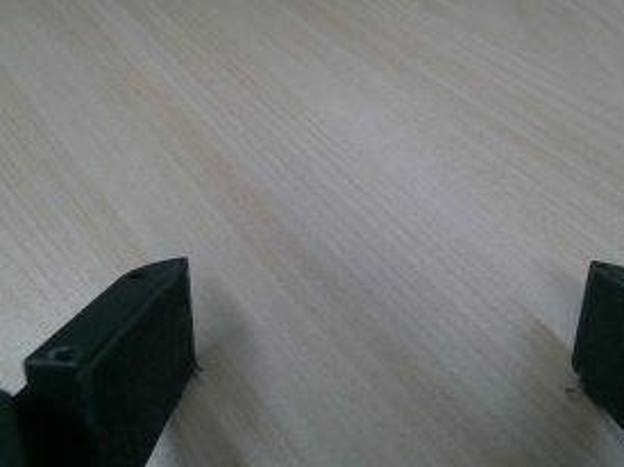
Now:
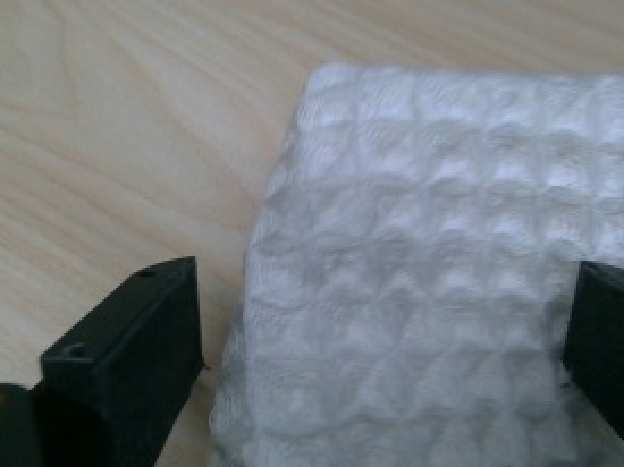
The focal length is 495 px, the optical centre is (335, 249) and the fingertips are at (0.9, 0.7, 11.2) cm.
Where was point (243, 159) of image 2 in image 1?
out of view
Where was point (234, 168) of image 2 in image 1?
out of view
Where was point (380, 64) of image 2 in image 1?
out of view
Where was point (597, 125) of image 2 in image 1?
out of view
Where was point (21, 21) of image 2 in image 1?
[591, 38]
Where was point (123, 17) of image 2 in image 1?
out of view
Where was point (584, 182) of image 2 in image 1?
out of view
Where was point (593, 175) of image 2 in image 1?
out of view
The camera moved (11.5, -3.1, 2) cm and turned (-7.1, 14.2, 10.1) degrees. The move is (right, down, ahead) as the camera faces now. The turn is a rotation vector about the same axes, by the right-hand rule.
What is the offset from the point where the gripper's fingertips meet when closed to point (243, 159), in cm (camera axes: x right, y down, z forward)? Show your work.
In image 1: out of view, so can't triangulate
Estimated depth ≈ 12.9 cm
Right of the camera = (x - centre x) * depth / focal length = (243 - 335) * 12.9 / 495 = -2.4 cm
Down from the camera = (y - centre y) * depth / focal length = (159 - 249) * 12.9 / 495 = -2.3 cm
Offset = (right, down, depth) - fingertips = (-2.4, -2.3, 12.9) - (0.9, 0.7, 11.2) = (-3.3, -3.0, 1.7) cm
Between the fingers? no
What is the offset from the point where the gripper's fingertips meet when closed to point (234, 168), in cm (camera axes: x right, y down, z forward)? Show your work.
In image 1: out of view, so can't triangulate
Estimated depth ≈ 12.8 cm
Right of the camera = (x - centre x) * depth / focal length = (234 - 335) * 12.8 / 495 = -2.6 cm
Down from the camera = (y - centre y) * depth / focal length = (168 - 249) * 12.8 / 495 = -2.1 cm
Offset = (right, down, depth) - fingertips = (-2.6, -2.1, 12.8) - (0.9, 0.7, 11.2) = (-3.5, -2.8, 1.6) cm
Between the fingers? no
